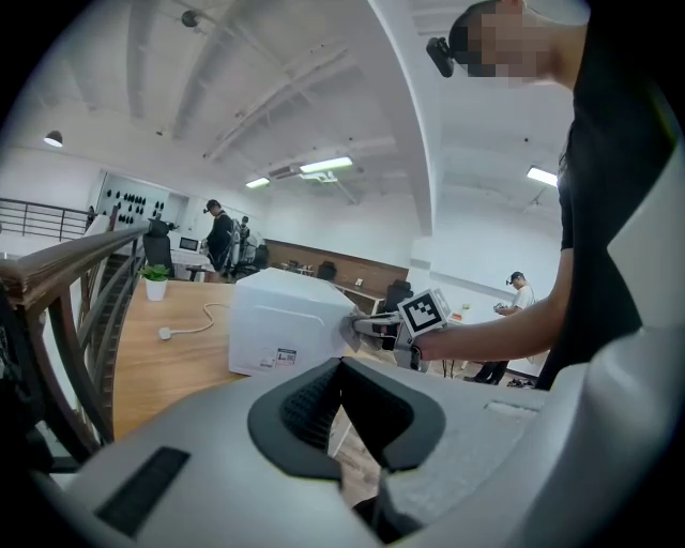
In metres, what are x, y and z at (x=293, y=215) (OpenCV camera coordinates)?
(-1.615, -2.044, 5.212)

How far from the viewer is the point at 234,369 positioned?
1.121ft

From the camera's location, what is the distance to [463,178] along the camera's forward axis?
7.800ft

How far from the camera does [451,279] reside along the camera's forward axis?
2.879m

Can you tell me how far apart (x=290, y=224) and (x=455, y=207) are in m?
4.787

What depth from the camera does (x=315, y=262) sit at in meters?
4.700

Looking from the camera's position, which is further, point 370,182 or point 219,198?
point 219,198

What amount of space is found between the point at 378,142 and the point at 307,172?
1582 mm

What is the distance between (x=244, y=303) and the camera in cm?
33.2

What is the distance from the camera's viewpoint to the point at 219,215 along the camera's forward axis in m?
2.133

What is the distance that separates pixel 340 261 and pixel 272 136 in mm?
3483

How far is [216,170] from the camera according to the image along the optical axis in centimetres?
421.3

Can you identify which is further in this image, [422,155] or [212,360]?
[422,155]

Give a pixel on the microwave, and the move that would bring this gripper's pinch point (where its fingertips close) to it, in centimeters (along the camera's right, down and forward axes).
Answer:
(285, 326), offset (-14.1, 6.9, 25.3)

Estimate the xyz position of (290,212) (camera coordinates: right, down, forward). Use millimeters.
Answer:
(-1771, -2212, 5318)

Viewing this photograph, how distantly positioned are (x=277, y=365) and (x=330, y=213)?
458.9cm

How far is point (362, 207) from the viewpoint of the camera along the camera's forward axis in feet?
13.164

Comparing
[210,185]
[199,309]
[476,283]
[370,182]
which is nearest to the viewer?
[199,309]
